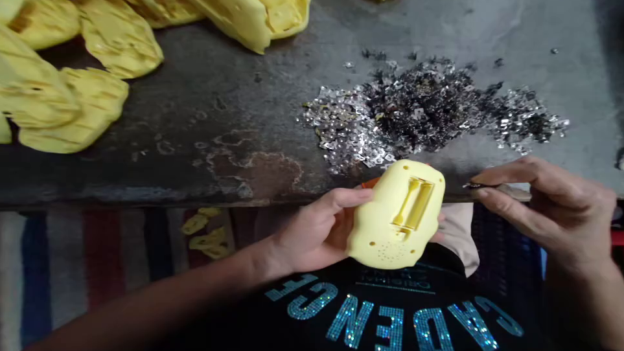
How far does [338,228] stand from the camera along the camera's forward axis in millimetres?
190

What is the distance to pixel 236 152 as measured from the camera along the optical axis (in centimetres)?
27.1

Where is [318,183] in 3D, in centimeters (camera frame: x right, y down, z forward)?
(0.7, 1.1, 24.1)

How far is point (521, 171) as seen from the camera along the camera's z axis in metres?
0.109

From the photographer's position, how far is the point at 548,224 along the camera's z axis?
4.13 inches

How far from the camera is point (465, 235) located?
30.2 centimetres

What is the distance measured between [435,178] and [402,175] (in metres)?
0.031

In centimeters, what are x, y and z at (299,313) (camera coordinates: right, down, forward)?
(-0.8, 12.0, 14.0)

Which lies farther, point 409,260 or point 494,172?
point 409,260

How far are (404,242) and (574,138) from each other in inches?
11.01

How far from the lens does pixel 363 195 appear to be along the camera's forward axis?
0.151 meters

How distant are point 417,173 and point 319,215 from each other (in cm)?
8.8

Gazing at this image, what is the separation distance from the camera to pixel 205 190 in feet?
0.891

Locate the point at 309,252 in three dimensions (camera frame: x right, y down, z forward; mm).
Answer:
(-2, 88, 186)

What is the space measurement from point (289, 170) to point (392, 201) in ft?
0.439

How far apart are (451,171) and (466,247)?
0.231 meters

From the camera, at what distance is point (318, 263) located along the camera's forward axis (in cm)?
19.3

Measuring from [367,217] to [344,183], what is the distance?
9.1 cm

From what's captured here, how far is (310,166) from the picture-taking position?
0.246m
